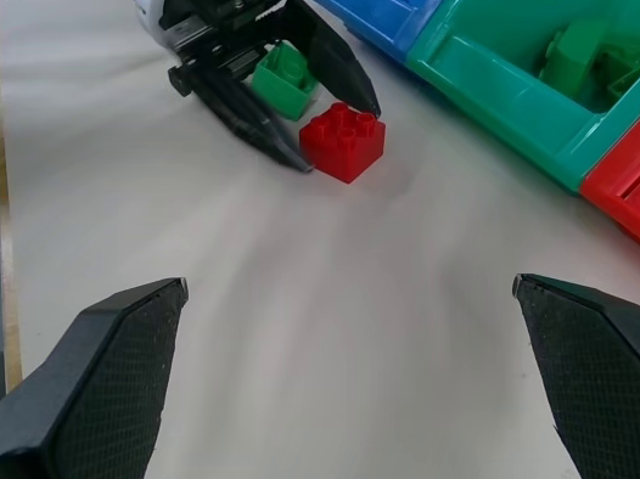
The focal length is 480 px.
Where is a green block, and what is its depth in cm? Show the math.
Position in the image: (280, 78)
Endpoints: (263, 59), (311, 102)
Size in the image = sqrt((311 - 263)**2 + (102 - 59)**2) = 64 px
Actual size ~ 3.4 cm
Depth = focal length * actual size / size in the image = 480 * 3.4 / 64 = 25.5 cm
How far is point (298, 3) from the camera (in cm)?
25.2
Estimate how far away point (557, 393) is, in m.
0.086
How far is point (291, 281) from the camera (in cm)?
21.0
